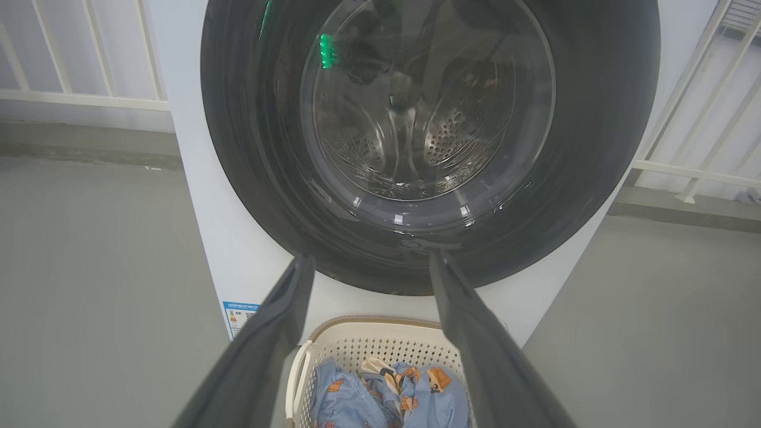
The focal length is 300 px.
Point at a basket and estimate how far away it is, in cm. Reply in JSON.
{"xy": [357, 335], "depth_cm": 50.3}
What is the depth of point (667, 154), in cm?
121.6
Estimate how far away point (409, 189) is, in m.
0.43
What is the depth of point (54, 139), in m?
1.02
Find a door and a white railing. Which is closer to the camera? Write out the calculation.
Door: pixel (594, 149), depth ≈ 32.6 cm
White railing: pixel (89, 98), depth ≈ 99.0 cm
Compare the depths: 32.6 < 99.0
Closer to the camera: door
